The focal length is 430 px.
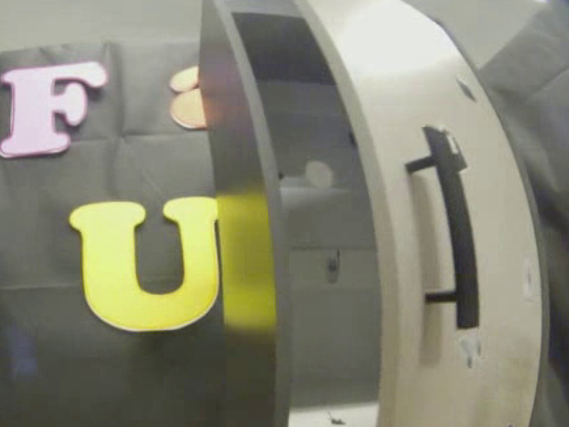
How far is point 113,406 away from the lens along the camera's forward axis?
29.12 inches

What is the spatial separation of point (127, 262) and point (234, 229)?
1.278 ft

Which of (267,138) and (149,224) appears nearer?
(267,138)

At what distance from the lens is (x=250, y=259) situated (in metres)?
0.52

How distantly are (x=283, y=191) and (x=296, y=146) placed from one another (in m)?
0.12

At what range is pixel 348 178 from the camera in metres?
0.87

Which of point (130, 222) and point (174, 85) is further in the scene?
point (174, 85)

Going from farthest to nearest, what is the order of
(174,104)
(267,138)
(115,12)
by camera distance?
(115,12) > (174,104) > (267,138)

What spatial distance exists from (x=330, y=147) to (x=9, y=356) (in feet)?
2.88

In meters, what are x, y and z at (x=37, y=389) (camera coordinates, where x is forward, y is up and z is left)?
(0.691, -0.431, 0.512)

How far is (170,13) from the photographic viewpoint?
8.460 ft

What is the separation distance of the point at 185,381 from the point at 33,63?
3.747 feet

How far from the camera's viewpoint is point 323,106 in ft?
3.03

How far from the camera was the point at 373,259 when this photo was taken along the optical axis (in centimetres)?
81.8

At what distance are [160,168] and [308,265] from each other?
1.602ft

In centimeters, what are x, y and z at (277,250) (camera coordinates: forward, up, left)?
(42.3, -4.2, 0.7)

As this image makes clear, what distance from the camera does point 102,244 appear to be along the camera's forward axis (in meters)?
0.87

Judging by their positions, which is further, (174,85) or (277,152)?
(174,85)

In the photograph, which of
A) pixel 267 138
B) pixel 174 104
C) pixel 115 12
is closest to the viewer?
pixel 267 138

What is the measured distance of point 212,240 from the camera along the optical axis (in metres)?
0.94

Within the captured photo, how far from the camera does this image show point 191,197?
1.00m

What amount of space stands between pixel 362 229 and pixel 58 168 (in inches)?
29.18

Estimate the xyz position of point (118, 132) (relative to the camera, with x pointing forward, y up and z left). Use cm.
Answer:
(103.6, 25.6, 41.9)
